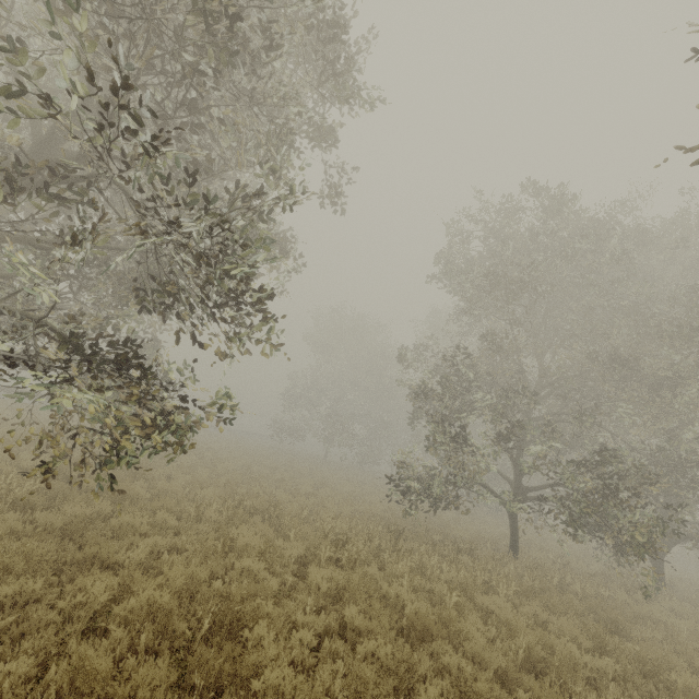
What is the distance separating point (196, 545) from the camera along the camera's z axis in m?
6.93

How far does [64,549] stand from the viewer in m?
5.95

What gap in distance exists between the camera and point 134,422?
18.1 feet

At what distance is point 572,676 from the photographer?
5.46 meters

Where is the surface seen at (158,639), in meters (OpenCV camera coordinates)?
(-2.23, 3.39, 4.08)

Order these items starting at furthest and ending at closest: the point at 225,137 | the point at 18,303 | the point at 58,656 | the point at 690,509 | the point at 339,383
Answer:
the point at 339,383 > the point at 690,509 > the point at 18,303 > the point at 225,137 > the point at 58,656

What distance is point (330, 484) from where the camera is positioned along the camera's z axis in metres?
20.1

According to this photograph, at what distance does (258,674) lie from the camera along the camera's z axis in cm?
396

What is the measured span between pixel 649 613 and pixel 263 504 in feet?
38.2

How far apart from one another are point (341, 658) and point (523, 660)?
3.44m

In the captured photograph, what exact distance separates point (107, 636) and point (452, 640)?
5127 millimetres

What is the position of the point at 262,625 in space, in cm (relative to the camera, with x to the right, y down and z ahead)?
(-114, 362, 458)

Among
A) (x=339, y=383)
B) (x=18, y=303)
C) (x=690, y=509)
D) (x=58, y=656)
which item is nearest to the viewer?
(x=58, y=656)

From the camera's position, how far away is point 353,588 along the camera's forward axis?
6246 mm

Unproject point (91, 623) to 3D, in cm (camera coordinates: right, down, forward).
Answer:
(-315, 333, 426)

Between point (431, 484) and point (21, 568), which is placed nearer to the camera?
point (21, 568)

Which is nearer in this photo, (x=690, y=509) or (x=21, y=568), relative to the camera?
(x=21, y=568)

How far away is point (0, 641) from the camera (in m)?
3.92

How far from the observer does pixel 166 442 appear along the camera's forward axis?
6727 mm

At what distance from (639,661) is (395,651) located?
500cm

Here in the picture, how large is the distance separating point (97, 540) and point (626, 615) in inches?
507

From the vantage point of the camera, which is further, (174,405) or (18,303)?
(18,303)

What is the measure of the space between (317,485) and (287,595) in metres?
12.3
